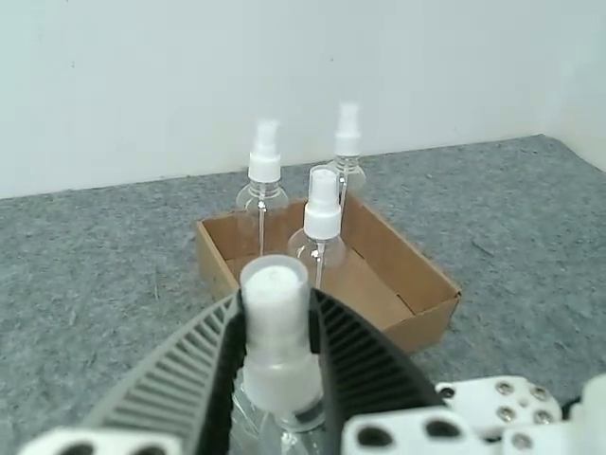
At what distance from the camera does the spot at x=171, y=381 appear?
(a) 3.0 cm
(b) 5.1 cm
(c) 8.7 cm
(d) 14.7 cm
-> (c) 8.7 cm
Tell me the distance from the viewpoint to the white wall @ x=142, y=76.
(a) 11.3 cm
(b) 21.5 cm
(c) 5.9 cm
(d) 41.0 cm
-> (d) 41.0 cm
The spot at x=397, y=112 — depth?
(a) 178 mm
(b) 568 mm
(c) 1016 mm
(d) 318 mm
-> (b) 568 mm
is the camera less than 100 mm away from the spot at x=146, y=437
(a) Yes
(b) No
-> (a) Yes
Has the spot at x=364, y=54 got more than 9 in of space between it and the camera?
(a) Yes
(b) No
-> (a) Yes
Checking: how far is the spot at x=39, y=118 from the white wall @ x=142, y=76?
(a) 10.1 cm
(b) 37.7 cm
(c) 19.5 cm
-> (a) 10.1 cm
